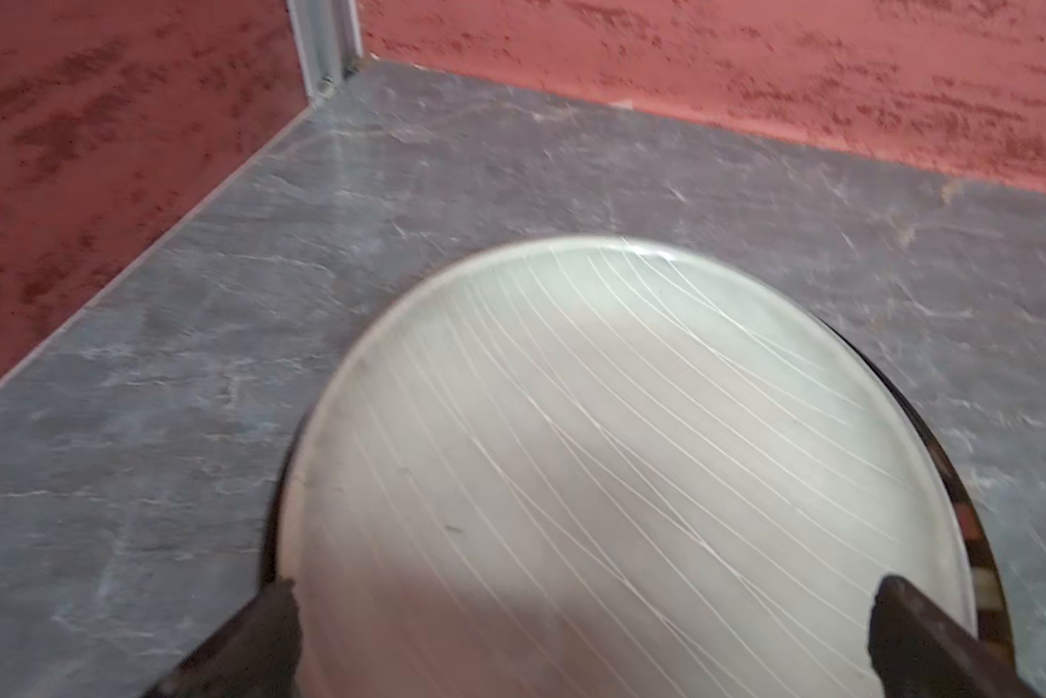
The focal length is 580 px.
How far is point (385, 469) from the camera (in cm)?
18.1
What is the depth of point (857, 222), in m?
0.352
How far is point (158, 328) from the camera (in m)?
0.241
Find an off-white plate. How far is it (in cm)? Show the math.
Position in the image: (610, 488)
Edge pixels: (280, 518), (954, 518)
Size in the image = 954 − 280 = 674 px
Physical size ≈ 20.2 cm
Distance from the camera = focal length × physical size / size in the image = 580 × 20.2 / 674 = 17.4 cm
